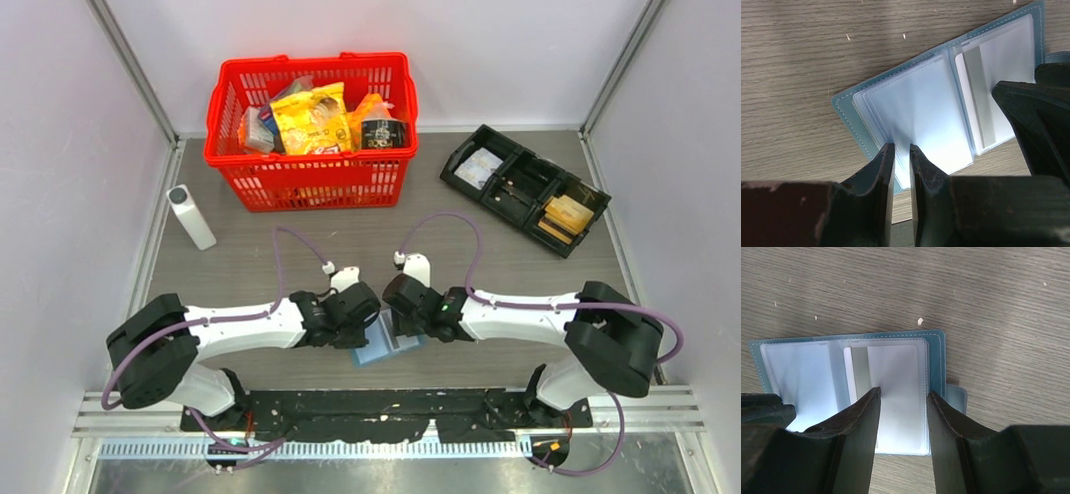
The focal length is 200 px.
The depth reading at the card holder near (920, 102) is 14.3 centimeters.
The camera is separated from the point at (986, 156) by 19.3 centimeters.
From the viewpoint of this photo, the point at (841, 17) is 11.5 centimeters away.
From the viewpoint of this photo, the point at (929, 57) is 13.5 centimeters away.
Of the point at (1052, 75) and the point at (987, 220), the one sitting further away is the point at (1052, 75).
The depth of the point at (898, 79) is 13.3 centimeters.
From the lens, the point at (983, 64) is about 14.3 centimeters away.
